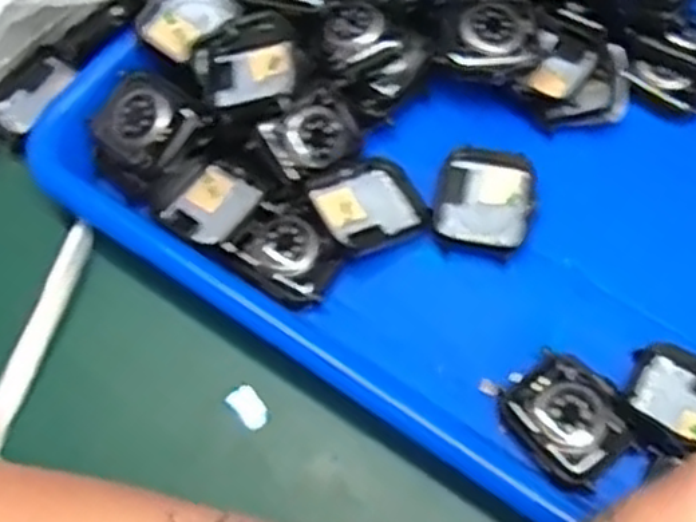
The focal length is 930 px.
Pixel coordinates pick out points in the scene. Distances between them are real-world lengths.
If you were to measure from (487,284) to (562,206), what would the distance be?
4.4 cm

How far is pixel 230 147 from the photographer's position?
386 mm

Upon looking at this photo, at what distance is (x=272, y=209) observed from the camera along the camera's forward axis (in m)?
0.359

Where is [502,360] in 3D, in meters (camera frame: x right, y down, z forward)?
(0.058, 0.037, 0.343)

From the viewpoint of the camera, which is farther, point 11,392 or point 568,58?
point 568,58

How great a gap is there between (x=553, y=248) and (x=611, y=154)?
4.9 cm

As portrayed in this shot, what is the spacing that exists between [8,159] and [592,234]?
0.244 metres

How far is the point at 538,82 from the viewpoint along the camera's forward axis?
14.85 inches

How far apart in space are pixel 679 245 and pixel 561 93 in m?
0.078

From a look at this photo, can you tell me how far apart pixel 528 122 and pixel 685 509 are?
0.198 meters

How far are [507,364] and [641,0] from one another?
6.30 inches

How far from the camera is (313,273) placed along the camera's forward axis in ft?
1.166

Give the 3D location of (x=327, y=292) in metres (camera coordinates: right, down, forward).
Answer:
(-0.008, 0.012, 0.357)

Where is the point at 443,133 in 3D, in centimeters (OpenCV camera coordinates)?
(4.0, -5.3, 38.2)

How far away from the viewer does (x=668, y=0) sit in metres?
0.372

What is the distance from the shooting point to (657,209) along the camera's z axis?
0.365 metres

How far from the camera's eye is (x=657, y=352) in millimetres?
337

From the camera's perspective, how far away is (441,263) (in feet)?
1.185

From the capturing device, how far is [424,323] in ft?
1.155

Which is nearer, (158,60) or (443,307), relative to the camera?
(443,307)
